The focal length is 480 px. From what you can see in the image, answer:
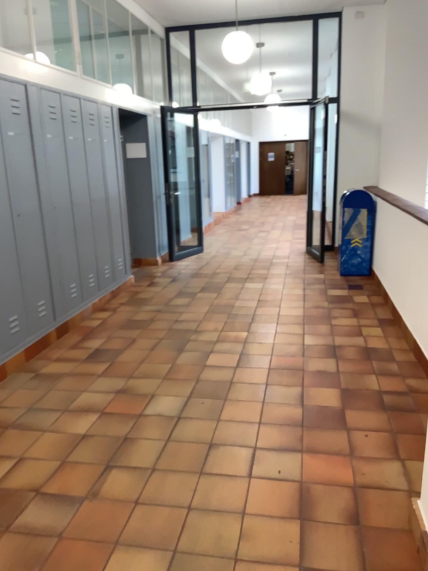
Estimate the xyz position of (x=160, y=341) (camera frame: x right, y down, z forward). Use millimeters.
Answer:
(-460, 486, 4151)

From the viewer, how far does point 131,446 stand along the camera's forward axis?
2634 mm

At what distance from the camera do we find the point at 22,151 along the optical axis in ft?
12.2

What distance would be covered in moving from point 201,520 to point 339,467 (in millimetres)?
765

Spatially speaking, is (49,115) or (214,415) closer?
(214,415)

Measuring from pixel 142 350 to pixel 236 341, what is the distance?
0.80 meters

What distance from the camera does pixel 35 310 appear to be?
3952 mm

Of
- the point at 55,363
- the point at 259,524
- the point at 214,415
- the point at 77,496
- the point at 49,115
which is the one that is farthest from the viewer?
the point at 49,115

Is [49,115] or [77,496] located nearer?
[77,496]

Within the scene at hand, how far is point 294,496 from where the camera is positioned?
221 cm

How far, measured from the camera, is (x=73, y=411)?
303 centimetres

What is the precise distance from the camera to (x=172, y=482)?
2.33 metres

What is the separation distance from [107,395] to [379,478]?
69.8 inches

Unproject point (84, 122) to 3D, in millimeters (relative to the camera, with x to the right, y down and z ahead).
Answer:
(-1271, -1602, 4694)

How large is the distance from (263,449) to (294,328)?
6.25 ft

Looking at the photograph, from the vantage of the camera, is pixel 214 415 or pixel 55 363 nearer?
pixel 214 415

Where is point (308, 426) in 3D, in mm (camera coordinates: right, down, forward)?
(545, 816, 2781)

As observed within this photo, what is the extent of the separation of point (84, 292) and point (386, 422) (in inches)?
126

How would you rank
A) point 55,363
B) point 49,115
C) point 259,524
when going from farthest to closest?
point 49,115 > point 55,363 > point 259,524

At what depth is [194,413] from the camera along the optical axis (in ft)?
9.75

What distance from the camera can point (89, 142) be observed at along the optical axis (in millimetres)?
4786

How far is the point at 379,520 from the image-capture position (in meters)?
2.05

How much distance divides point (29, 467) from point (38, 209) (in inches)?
86.0
